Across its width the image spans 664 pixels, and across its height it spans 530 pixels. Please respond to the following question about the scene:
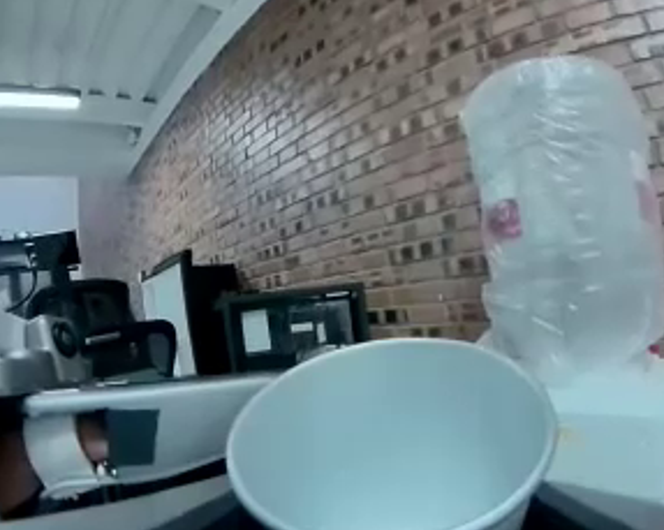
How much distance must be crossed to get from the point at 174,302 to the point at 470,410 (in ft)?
4.09

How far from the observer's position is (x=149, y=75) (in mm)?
2625

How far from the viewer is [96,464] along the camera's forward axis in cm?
10.5

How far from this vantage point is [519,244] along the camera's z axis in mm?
401

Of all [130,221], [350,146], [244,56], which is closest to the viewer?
[350,146]

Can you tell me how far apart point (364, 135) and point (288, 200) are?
42.6 centimetres

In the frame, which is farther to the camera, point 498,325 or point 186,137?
point 186,137

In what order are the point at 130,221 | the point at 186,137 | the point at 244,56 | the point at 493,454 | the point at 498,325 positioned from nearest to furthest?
the point at 493,454 → the point at 498,325 → the point at 244,56 → the point at 186,137 → the point at 130,221

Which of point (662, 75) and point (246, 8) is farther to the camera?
point (246, 8)

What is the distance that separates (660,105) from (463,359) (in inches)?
32.50

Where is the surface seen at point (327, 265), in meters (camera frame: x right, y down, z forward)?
(-0.017, -0.001, 1.222)

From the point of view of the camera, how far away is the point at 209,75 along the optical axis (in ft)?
6.42

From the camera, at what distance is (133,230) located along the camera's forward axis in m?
3.23

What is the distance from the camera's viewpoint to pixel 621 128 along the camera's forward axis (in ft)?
1.10

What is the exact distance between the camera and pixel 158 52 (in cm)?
237.5

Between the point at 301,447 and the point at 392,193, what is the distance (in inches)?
38.45

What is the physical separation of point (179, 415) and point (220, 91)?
2052 mm

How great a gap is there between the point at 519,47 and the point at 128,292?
1.20 meters

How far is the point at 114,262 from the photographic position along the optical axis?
11.266ft

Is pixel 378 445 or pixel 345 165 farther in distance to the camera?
pixel 345 165

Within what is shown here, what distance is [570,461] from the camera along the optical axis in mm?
303

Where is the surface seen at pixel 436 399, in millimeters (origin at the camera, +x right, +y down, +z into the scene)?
(28, 37, 88)

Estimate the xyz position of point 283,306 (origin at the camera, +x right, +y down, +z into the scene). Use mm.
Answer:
(-128, 107, 922)
